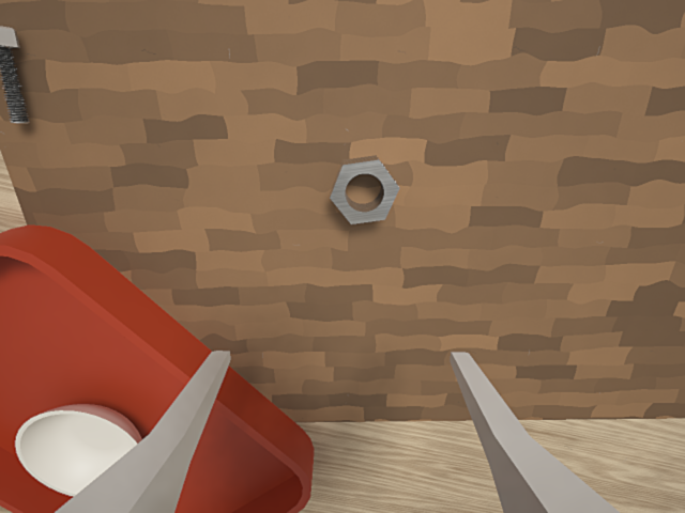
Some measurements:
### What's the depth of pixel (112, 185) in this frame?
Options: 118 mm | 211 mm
211 mm

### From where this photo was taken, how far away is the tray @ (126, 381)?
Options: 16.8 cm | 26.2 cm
26.2 cm

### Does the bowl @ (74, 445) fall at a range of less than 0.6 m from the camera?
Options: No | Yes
Yes

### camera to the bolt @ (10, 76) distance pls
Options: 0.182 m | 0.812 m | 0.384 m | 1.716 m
0.182 m

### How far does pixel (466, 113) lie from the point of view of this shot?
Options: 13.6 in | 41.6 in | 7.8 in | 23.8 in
7.8 in

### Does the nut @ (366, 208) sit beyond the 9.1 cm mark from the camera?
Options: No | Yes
Yes

